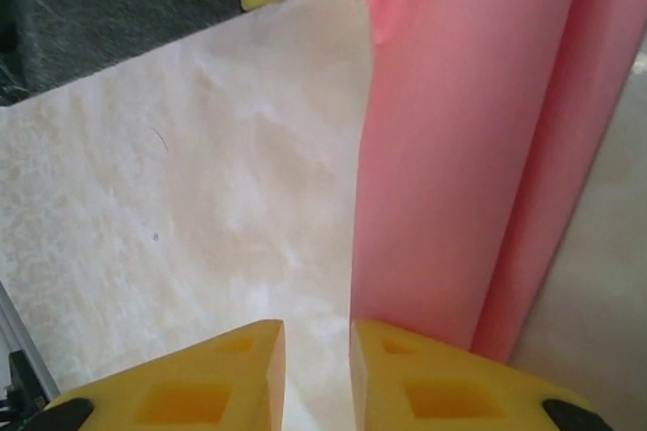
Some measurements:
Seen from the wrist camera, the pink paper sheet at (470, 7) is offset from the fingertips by 0.022 m right.
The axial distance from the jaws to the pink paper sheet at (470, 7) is 0.008 m.
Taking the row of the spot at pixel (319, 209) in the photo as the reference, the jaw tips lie below it.
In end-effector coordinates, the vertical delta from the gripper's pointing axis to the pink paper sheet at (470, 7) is 0.058 m up.
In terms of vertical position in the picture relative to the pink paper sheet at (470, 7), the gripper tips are further down.
